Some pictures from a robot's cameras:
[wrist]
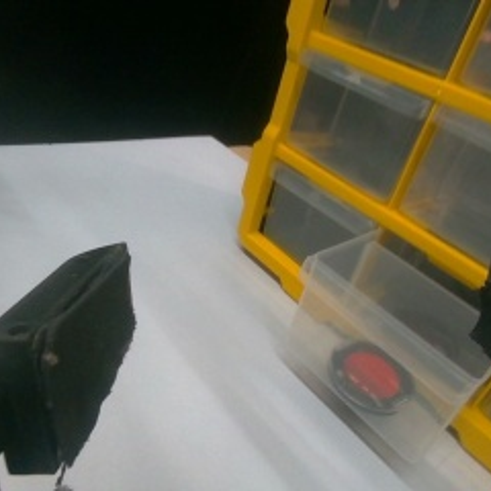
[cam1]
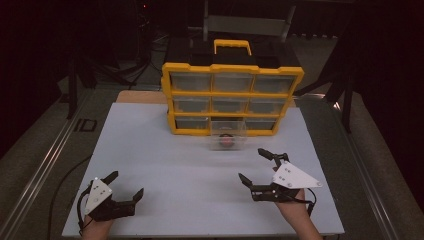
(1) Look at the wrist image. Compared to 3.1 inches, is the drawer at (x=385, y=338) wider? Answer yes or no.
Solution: Yes.
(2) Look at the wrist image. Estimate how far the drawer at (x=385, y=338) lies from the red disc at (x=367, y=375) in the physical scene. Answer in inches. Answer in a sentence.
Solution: In the real scene, the red disc at (x=367, y=375) and the drawer at (x=385, y=338) are separated by 1.4 inches, point to point.
